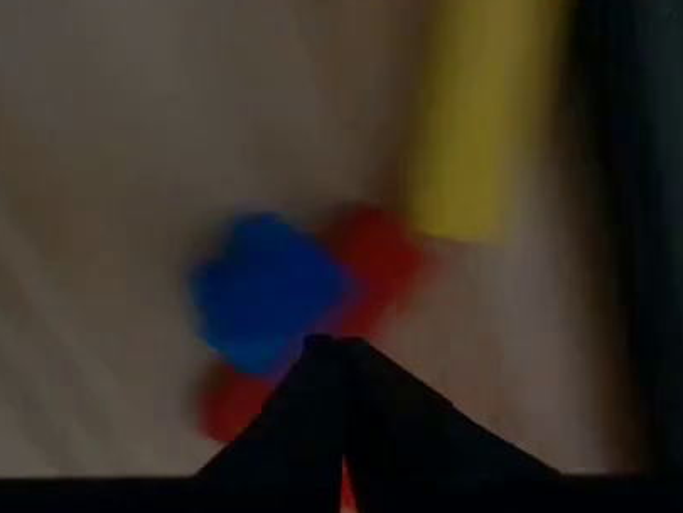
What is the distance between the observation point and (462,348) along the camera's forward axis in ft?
0.60

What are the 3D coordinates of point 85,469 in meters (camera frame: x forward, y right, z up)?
(0.148, -0.073, -0.061)

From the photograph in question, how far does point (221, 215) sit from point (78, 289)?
0.04 metres

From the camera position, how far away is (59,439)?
5.64 inches

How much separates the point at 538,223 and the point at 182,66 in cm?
11.8

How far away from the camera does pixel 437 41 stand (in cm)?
15.0

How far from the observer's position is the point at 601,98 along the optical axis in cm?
16.3

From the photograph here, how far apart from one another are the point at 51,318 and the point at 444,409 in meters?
0.11

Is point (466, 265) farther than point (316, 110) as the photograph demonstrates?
Yes

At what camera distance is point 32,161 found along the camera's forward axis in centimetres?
12.4

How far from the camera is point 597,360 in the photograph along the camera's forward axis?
20.4 cm

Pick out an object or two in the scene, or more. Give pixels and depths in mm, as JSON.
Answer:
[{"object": "yellow bar", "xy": [476, 98], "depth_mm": 145}, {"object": "blue block", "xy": [262, 289], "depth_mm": 133}, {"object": "red block", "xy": [376, 257], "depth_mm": 150}]

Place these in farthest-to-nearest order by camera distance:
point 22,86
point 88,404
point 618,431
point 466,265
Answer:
1. point 618,431
2. point 466,265
3. point 88,404
4. point 22,86

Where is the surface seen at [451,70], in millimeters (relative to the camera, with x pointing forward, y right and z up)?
(142, 27, 47)

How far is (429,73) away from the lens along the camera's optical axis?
0.15 meters

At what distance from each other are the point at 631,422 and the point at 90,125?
217mm

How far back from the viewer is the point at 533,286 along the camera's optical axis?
18.5 centimetres

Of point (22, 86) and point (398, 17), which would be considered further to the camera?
point (398, 17)
